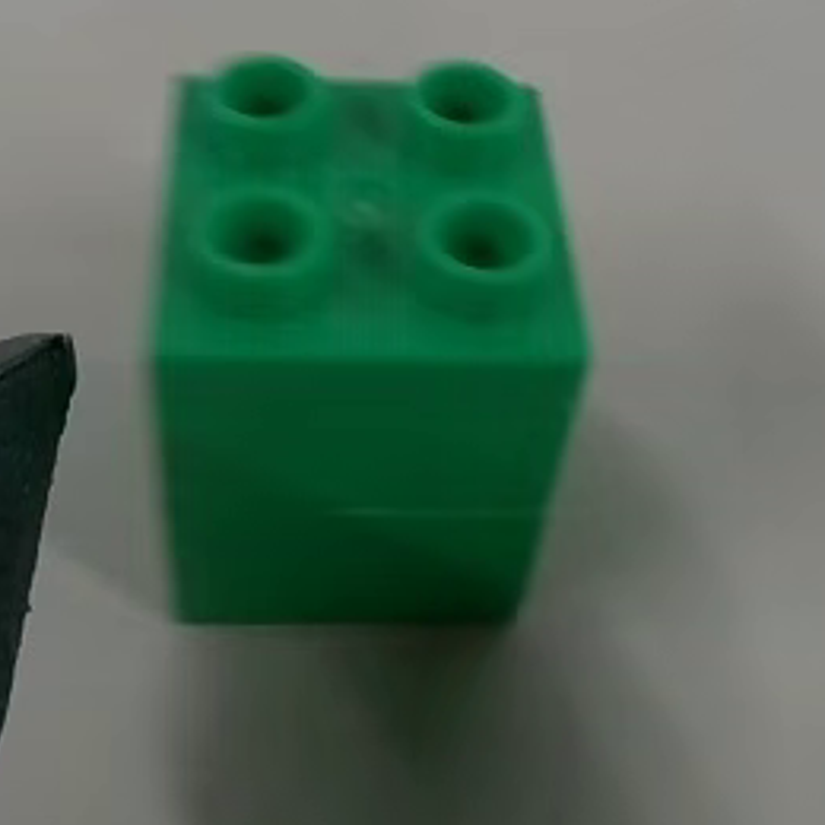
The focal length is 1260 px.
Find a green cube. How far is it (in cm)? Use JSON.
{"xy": [366, 341], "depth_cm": 9.6}
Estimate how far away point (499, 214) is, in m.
0.102
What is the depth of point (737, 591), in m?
0.121
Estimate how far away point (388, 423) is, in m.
0.100
